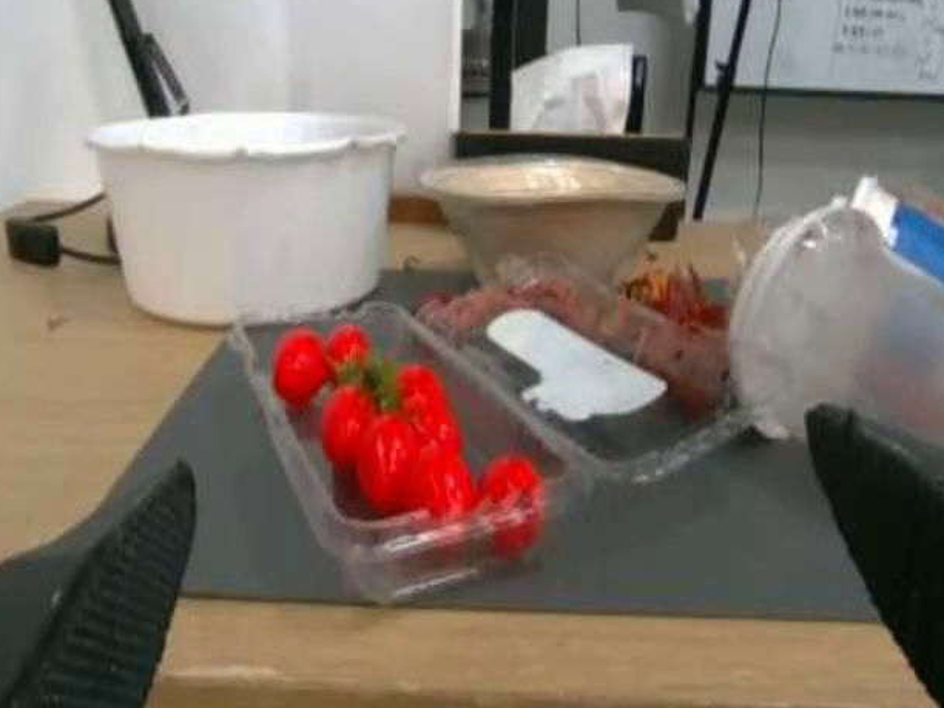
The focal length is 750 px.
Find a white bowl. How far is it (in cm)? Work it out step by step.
Location: (250, 215)
Endpoints: (113, 219), (386, 219)
Size in the image = 386 - 113 = 273 px
Real size ≈ 17.7 cm
Distance = focal length * real size / size in the image = 750 * 17.7 / 273 = 48.6 cm
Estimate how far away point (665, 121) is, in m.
2.668
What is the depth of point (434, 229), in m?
0.747
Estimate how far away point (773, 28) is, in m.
2.417
